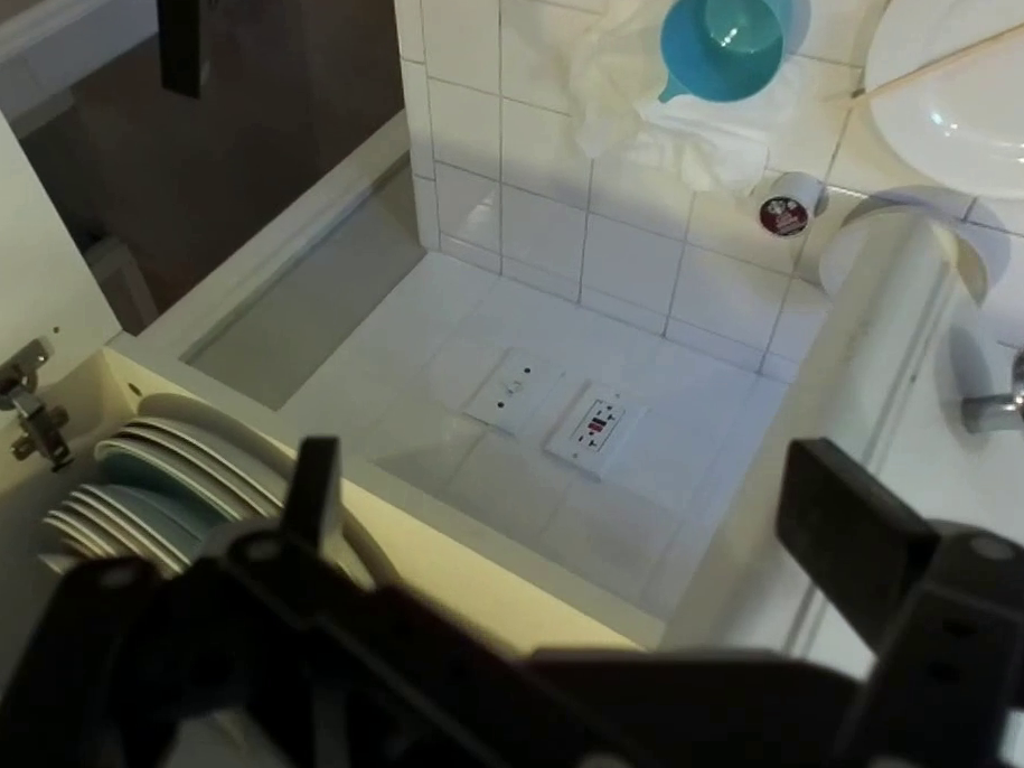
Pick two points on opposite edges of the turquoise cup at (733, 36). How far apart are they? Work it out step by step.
Real span ≈ 9.6 cm
Endpoints: (660, 36), (788, 36)
Span in pixels = 788 − 660 = 128 px
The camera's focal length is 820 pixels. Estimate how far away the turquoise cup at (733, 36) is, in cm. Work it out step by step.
Depth = focal length × real span / span in pixels = 820 × 9.6 / 128 = 61.5 cm
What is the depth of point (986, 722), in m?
0.077
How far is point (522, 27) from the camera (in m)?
0.817
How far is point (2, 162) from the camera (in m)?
0.527
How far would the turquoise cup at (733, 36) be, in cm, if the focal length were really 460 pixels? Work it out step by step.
Depth = focal length × real span / span in pixels = 460 × 9.6 / 128 = 34.5 cm
